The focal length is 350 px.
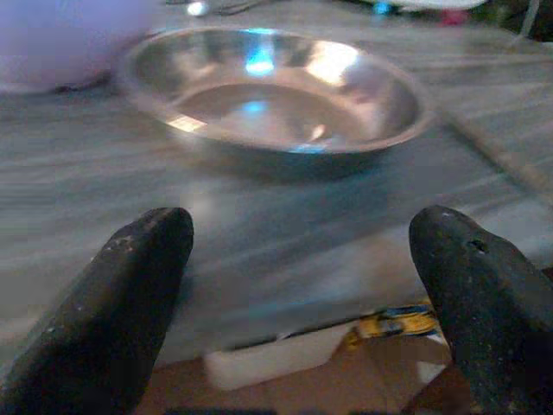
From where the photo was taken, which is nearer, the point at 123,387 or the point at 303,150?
the point at 123,387

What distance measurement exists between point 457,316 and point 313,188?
81mm

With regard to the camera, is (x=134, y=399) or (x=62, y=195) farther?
(x=62, y=195)

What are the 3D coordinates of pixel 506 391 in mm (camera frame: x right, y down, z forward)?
(40, 32, 61)

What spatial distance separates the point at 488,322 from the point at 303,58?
0.610 ft

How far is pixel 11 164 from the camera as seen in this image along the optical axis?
0.437 ft

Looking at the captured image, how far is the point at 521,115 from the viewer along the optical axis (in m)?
0.242

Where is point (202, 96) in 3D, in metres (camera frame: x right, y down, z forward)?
(-0.041, -0.058, 0.186)

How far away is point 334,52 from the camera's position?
8.04 inches

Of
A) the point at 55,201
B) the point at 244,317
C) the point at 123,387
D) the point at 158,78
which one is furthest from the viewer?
the point at 158,78

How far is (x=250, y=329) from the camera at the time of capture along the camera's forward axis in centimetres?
10.1

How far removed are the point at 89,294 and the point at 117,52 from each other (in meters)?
0.146

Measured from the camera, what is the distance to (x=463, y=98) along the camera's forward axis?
253mm

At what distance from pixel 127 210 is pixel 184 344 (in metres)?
0.054

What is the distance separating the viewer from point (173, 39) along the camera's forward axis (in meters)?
0.183

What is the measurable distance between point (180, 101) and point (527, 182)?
0.585 feet

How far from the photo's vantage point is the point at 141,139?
155 millimetres

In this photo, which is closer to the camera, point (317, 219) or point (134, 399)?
point (134, 399)

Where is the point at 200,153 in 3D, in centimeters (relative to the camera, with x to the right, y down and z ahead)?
(-3.5, -2.3, 15.1)

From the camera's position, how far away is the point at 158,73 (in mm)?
174

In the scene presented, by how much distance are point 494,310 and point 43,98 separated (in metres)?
0.203

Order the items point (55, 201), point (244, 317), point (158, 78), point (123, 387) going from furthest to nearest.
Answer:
1. point (158, 78)
2. point (55, 201)
3. point (244, 317)
4. point (123, 387)

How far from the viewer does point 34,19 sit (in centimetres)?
13.4
